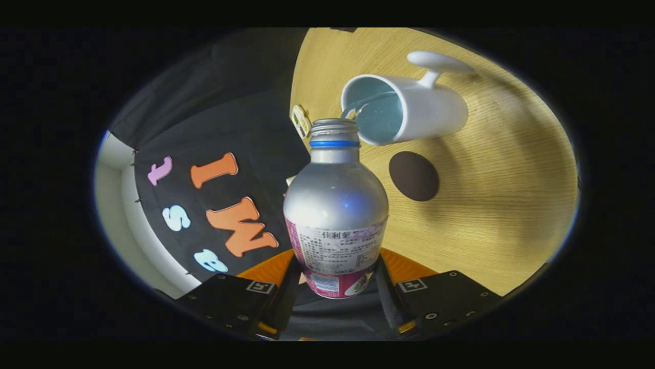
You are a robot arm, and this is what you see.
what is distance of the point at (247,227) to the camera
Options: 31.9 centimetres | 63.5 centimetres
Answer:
63.5 centimetres
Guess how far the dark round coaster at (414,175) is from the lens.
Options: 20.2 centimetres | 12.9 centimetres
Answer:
20.2 centimetres
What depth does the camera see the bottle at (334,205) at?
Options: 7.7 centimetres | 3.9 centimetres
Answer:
7.7 centimetres
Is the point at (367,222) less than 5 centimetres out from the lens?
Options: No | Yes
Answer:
No
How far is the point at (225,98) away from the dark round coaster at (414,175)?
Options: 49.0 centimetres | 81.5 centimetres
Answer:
81.5 centimetres
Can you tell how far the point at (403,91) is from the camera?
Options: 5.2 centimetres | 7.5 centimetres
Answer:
7.5 centimetres
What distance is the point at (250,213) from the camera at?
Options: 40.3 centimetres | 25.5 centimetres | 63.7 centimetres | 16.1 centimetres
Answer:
63.7 centimetres
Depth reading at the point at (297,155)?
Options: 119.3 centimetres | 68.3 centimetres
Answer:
68.3 centimetres
